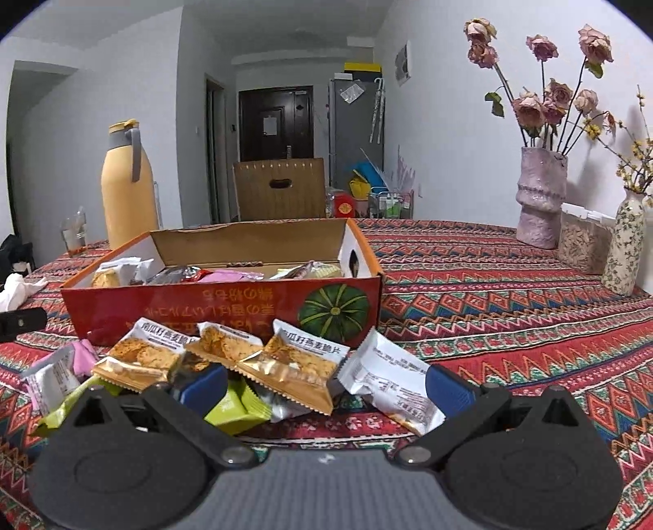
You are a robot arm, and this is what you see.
At what distance from the camera does pixel (305, 154) appear?
Options: 820 centimeters | 247 centimeters | 450 centimeters
Answer:
450 centimeters
How big is the depth gap between pixel (164, 127) and pixel (549, 153)?
Options: 690 centimeters | 348 centimeters | 88 centimeters | 175 centimeters
Answer:
175 centimeters
Along the viewing direction, how far away is pixel (315, 428)?
Options: 13 centimeters | 19 centimeters
Answer:
19 centimeters
What's nearer the camera in this picture, pixel (203, 404) or pixel (183, 135)?
Options: pixel (183, 135) | pixel (203, 404)
Answer:
pixel (203, 404)
